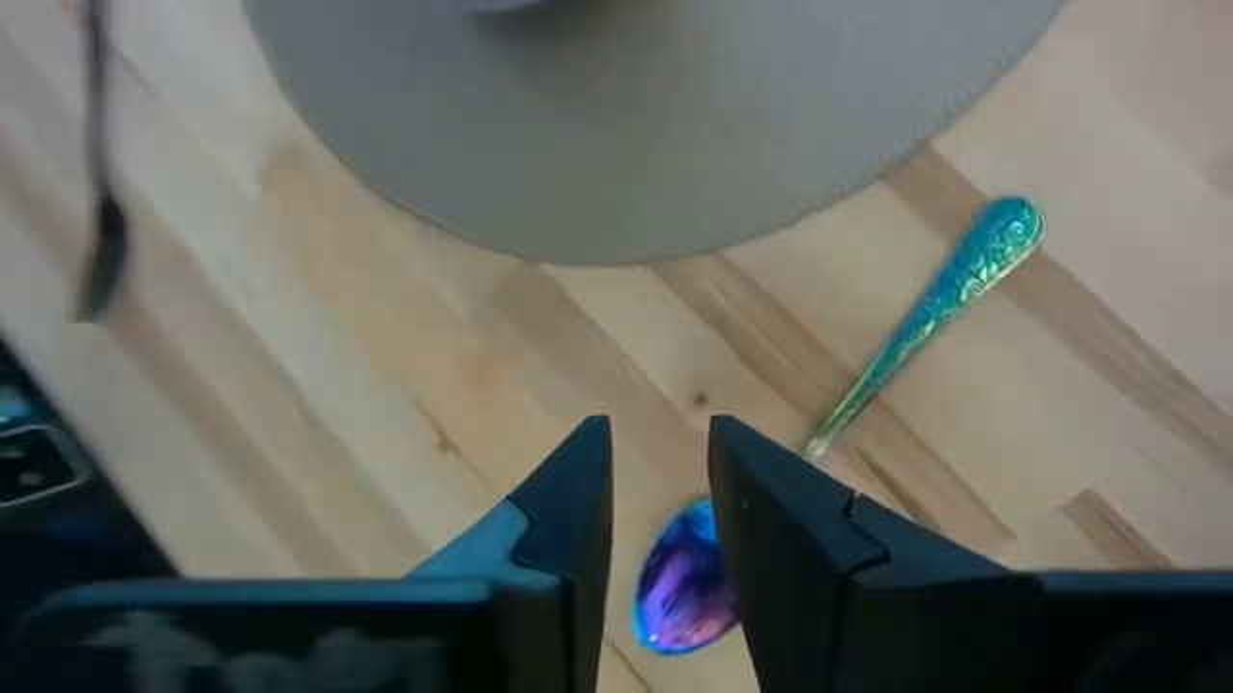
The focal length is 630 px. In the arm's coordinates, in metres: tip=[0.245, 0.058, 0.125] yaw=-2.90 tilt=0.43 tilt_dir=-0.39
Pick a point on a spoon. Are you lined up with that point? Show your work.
Spoon: pixel (848, 412)
Going straight down, the gripper lands at: (765, 353)
Gap right in the image ≈ 0.030 m
Gap up in the image ≈ -0.020 m
Image right, in the arm's axes = (cos(yaw), sin(yaw)) = (cos(-2.90), sin(-2.90)) = (-0.971, -0.239)
Image up, in the arm's axes = (-sin(yaw), cos(yaw)) = (0.239, -0.971)
Move = gap right * image right + gap up * image up = 0.030 * (-0.971, -0.239) + (-0.020) * (0.239, -0.971) = (-0.034, 0.012) m
New position = tip + move = (0.245, 0.058) + (-0.034, 0.012) = (0.211, 0.070) m
Length of the move = sqrt((-0.034)^2 + 0.012^2) = 0.036 m
Lined up (within 0.02 m)? 0.036 >= 0.02, so no
